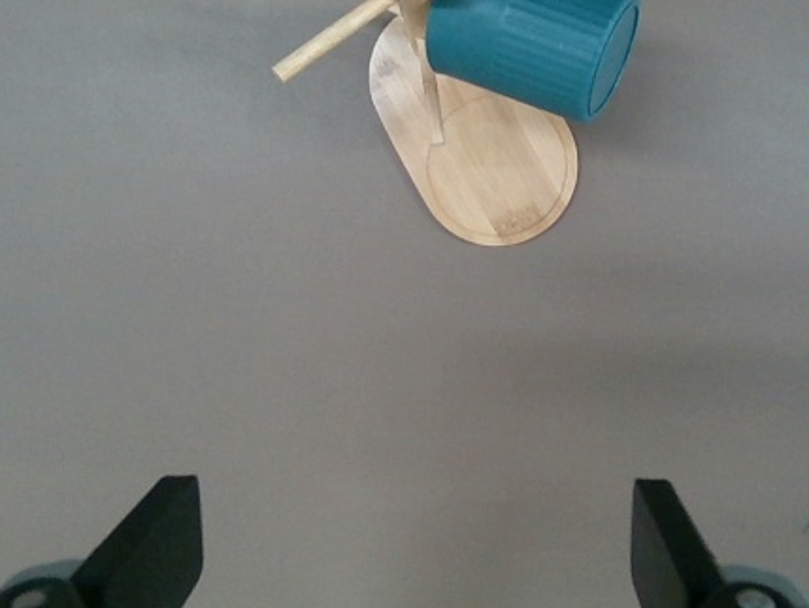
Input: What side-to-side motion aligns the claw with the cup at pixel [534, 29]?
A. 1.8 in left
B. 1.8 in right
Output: B
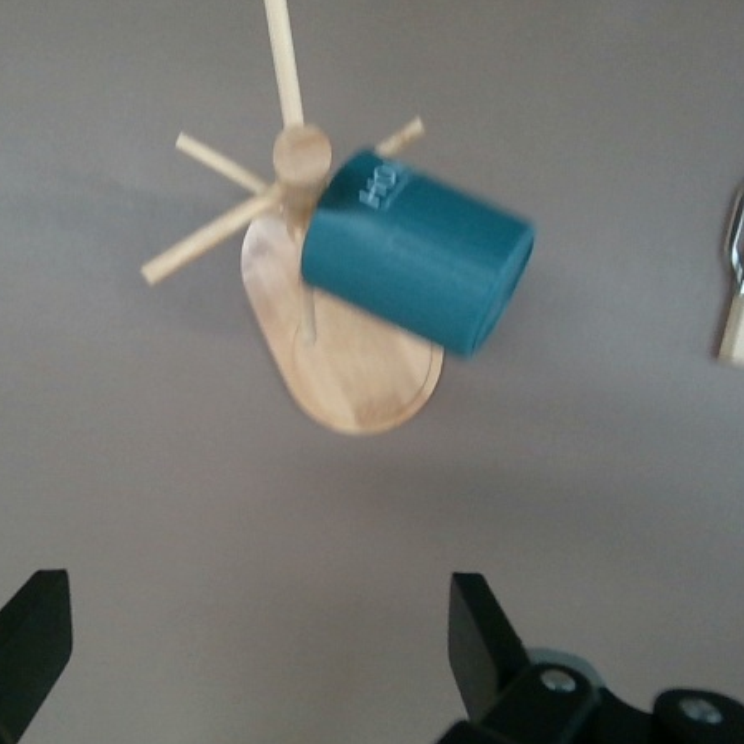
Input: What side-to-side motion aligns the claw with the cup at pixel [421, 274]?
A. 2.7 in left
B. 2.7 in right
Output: B
